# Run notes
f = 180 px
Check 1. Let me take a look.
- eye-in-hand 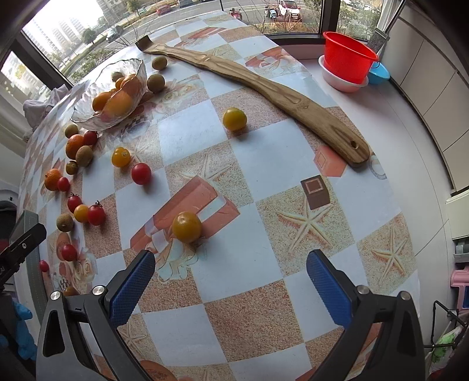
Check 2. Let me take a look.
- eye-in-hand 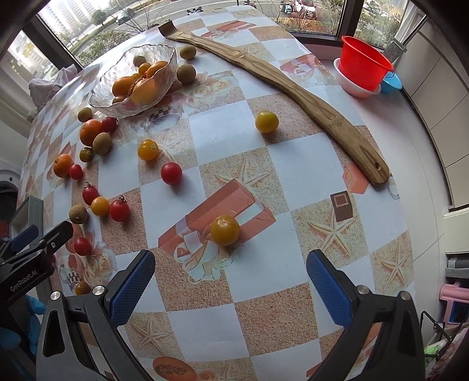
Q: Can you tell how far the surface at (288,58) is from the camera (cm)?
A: It's roughly 18.2 centimetres from the lens.
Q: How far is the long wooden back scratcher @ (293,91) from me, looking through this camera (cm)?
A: 15.8 centimetres.
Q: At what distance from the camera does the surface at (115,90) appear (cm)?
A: 17.6 centimetres, roughly.
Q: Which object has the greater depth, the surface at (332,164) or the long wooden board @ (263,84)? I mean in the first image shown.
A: The long wooden board @ (263,84) is further away.
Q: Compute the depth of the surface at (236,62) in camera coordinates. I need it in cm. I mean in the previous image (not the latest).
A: It's roughly 17.5 centimetres from the lens.
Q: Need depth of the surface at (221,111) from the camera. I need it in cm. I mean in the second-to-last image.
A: 17.0 centimetres from the camera.
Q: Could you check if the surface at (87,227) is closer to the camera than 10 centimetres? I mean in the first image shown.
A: No
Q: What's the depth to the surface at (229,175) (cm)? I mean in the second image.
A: I'd say 15.9 centimetres.
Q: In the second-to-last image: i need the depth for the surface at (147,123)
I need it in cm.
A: 18.5 centimetres from the camera.
